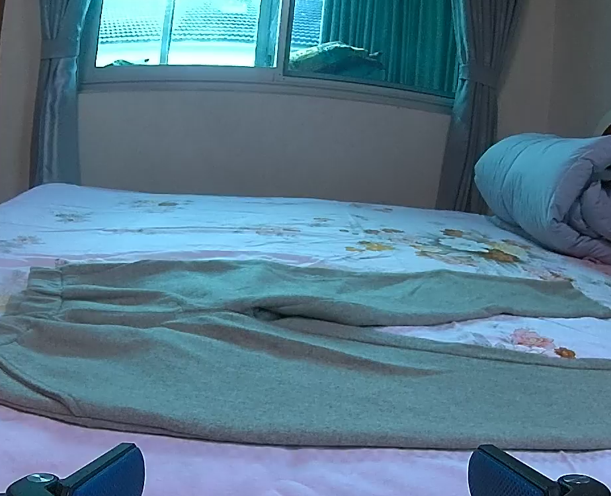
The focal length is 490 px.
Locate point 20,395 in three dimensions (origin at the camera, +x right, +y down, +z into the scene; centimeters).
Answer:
(-21.1, 10.1, 31.0)

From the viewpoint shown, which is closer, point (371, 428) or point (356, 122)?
point (371, 428)

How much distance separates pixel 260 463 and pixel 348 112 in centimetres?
182.5

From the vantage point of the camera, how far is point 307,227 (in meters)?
1.059

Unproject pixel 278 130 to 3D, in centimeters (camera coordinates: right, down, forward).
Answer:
(-10.5, -46.9, 194.1)

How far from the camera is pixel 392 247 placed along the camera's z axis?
0.957 metres

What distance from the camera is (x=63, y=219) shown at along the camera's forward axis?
1.040 metres

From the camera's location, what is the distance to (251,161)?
1.947 meters

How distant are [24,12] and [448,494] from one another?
2.193 m

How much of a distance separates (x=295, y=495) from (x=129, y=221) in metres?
0.880

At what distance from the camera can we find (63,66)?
5.444 feet

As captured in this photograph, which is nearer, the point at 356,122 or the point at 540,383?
the point at 540,383

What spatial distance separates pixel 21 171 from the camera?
5.941ft

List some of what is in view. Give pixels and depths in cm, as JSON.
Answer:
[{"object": "rolled-up lavender duvet", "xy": [582, 197], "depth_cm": 107.2}]

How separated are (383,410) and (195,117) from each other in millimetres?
1728

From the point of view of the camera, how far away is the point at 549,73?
200.6cm

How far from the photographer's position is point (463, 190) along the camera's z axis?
1.987 m

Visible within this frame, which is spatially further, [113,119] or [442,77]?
[442,77]
